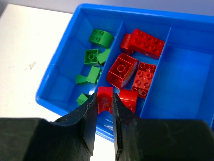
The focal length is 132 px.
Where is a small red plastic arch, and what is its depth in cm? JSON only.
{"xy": [105, 99], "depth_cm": 14.4}
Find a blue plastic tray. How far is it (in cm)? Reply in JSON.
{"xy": [55, 76], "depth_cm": 23.7}
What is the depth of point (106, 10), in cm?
22.6
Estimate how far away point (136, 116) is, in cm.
8.6
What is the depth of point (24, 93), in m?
0.34
